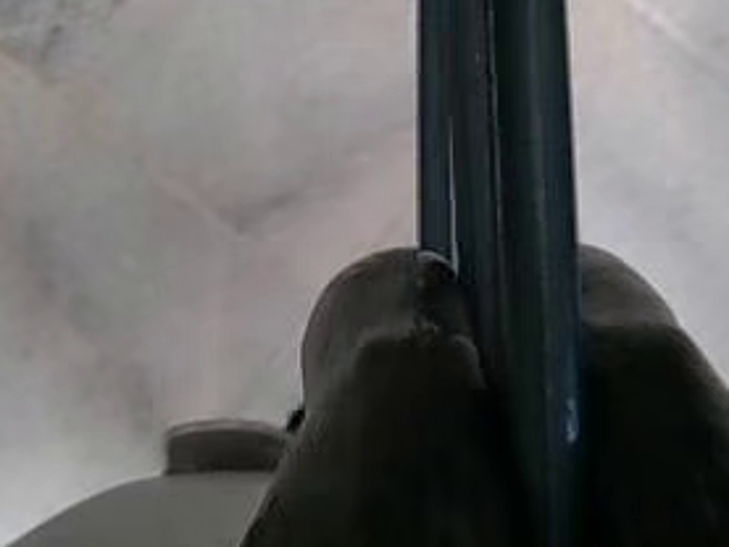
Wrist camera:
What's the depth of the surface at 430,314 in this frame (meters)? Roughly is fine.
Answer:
Its depth is about 0.08 m.
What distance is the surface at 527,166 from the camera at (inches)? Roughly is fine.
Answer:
3 in.
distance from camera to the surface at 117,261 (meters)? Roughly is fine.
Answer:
0.61 m or so.
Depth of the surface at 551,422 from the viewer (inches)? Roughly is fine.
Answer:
I'd estimate 3 in.
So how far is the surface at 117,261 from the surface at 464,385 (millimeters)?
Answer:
That's roughly 562 mm.
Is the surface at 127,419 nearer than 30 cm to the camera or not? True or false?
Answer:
false
